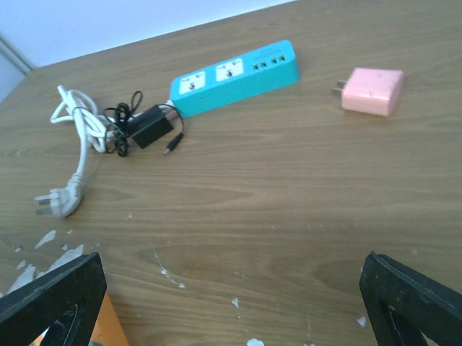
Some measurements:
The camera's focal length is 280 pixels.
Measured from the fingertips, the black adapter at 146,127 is 28cm away.
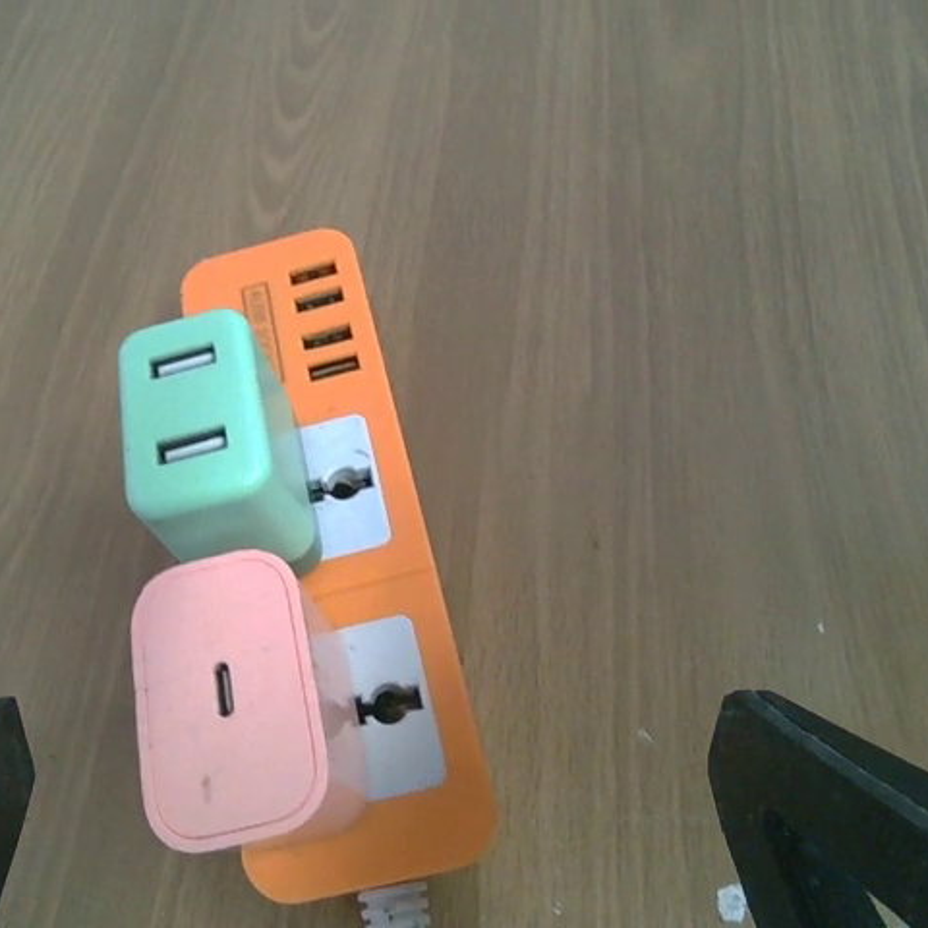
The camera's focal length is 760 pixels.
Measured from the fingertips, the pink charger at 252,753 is 2cm away.
